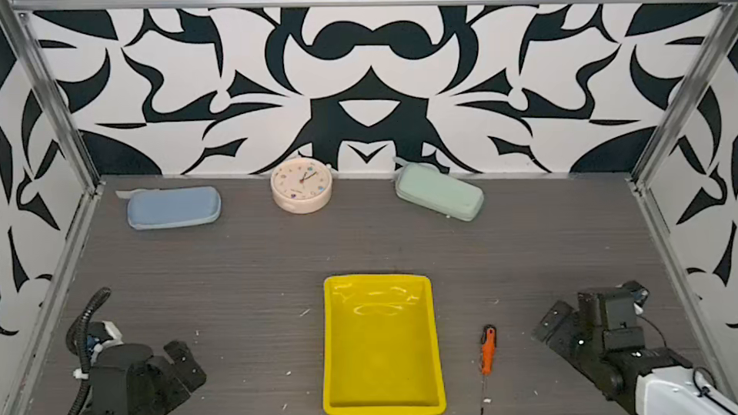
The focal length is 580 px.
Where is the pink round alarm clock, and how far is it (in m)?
(300, 185), 1.185 m
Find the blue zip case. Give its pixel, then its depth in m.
(173, 205), 1.151 m
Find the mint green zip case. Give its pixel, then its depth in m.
(448, 194), 1.183 m
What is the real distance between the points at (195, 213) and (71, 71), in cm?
34.3
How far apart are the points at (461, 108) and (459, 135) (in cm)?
7.0
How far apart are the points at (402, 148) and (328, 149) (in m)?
0.157
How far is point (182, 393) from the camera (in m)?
0.727
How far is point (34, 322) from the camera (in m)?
1.079
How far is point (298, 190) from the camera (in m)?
1.178
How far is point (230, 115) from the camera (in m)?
1.165
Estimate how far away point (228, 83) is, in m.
1.108
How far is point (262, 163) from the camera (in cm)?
125.9
